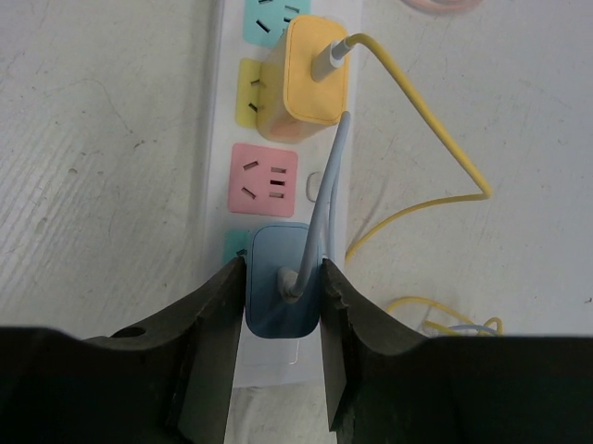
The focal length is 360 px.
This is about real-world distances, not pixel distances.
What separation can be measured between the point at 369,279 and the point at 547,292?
169 mm

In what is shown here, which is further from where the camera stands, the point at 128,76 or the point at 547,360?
the point at 128,76

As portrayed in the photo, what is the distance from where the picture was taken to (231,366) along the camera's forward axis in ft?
0.394

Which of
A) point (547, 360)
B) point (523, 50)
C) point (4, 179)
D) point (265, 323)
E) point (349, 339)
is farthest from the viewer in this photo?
point (523, 50)

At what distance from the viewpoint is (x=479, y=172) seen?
0.269 metres

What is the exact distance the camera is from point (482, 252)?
268 millimetres

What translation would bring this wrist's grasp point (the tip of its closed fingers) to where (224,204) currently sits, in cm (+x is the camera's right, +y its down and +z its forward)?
(-3.0, -2.8, 3.2)

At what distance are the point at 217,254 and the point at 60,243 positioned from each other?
75mm

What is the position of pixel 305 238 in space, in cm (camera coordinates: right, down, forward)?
(0.3, 0.4, 13.5)

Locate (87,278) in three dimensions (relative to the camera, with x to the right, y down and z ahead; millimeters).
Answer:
(-103, 25, 178)

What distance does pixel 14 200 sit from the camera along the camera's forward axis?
0.549 feet

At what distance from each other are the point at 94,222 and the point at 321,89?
0.418 ft

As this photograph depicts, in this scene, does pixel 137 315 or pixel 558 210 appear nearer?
pixel 137 315

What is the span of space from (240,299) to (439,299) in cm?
16.8

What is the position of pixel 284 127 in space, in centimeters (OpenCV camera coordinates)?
(-0.5, -4.3, 15.7)

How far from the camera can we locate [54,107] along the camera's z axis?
0.566 ft

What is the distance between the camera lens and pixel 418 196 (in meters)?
0.247

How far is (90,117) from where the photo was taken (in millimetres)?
178

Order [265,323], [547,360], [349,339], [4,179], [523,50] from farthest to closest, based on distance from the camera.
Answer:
[523,50] > [4,179] > [265,323] > [349,339] > [547,360]

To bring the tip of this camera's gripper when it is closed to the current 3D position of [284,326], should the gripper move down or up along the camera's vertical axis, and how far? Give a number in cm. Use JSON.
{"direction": "down", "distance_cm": 1.9}

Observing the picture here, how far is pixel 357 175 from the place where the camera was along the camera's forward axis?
0.756 ft

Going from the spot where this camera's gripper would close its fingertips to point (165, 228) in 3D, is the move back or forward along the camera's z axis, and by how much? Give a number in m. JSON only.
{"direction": "forward", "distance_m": 0.041}

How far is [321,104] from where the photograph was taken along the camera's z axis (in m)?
0.143

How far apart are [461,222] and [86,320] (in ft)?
0.797

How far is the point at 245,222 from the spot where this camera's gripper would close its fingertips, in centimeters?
4.3

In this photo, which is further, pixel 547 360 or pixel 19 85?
pixel 19 85

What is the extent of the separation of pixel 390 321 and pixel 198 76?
0.169m
